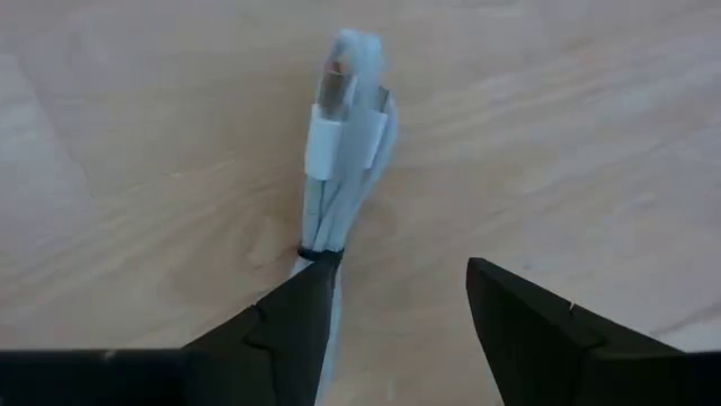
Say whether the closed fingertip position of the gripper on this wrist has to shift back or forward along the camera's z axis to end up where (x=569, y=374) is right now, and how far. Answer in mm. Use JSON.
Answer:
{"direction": "back", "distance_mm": 48}

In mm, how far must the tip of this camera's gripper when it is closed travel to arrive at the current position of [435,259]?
34

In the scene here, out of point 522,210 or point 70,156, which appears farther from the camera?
point 522,210

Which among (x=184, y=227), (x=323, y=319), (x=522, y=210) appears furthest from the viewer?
(x=522, y=210)

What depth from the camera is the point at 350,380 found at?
14.4 cm

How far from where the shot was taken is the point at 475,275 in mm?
99

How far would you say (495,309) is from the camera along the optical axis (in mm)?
87

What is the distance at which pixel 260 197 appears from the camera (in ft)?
0.386

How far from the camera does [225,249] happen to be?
0.391 feet

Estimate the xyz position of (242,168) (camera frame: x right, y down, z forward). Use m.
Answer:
(-0.038, -0.012, 0.114)

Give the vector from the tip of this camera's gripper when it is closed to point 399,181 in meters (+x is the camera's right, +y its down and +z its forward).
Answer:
(0.002, -0.028, 0.017)

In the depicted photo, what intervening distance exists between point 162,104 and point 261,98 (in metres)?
0.028

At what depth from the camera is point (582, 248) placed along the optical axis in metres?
0.155

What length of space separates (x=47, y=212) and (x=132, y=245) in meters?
0.024

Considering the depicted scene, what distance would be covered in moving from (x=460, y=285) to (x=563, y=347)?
0.273 feet

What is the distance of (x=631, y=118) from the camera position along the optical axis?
0.143 metres

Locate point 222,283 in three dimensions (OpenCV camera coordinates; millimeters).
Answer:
(-47, 26, 122)

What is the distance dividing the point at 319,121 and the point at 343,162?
1.5 centimetres

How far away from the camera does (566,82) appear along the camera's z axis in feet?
0.432

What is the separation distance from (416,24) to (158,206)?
3.86 inches

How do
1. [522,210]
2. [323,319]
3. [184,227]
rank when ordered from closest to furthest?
1. [323,319]
2. [184,227]
3. [522,210]

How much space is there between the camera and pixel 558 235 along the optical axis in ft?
0.491

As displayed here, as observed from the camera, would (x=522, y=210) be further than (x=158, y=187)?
Yes

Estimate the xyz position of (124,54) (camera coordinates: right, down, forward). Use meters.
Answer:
(-0.065, -0.042, 0.099)

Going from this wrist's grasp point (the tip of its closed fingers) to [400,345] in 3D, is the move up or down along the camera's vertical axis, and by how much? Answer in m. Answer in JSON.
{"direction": "down", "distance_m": 0.036}

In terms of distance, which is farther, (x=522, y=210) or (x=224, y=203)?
(x=522, y=210)

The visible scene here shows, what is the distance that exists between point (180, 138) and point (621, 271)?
187 mm
